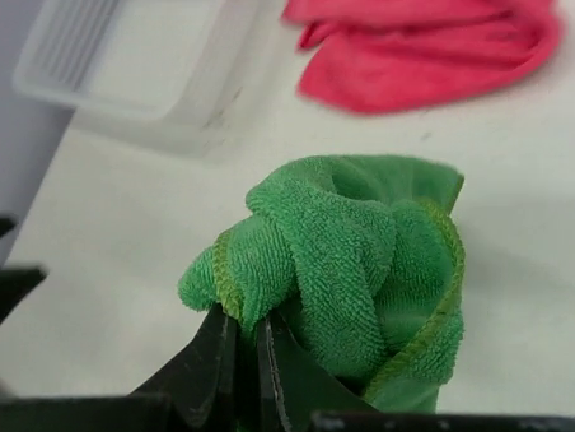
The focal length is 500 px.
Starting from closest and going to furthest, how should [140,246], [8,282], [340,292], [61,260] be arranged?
[340,292]
[8,282]
[140,246]
[61,260]

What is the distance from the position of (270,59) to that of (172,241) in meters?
0.263

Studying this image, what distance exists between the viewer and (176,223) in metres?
0.636

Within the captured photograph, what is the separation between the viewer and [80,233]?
0.715 meters

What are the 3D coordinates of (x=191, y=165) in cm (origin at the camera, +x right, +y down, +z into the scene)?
(-12.6, -6.6, 65.5)

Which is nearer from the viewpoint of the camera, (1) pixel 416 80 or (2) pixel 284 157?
(1) pixel 416 80

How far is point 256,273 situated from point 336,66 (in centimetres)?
49.7

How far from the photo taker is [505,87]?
19.72 inches

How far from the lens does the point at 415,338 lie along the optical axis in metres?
0.138

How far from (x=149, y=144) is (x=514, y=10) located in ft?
1.535

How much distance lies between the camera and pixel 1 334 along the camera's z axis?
0.729 m

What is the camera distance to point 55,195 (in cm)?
76.9

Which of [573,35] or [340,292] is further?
[573,35]

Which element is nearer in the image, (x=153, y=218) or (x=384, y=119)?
(x=384, y=119)

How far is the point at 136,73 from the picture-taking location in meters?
0.761

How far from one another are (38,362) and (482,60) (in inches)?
26.32

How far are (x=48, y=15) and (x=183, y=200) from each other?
0.361 metres

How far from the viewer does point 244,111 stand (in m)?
0.642

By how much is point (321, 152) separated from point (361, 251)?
44.5cm

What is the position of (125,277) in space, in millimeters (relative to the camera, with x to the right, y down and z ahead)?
(-215, 81, 648)

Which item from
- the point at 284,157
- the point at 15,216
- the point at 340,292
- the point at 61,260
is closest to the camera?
the point at 340,292

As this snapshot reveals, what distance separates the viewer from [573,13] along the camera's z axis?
49.5 cm

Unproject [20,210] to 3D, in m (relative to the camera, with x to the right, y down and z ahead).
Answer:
(-0.442, -0.009, 0.801)
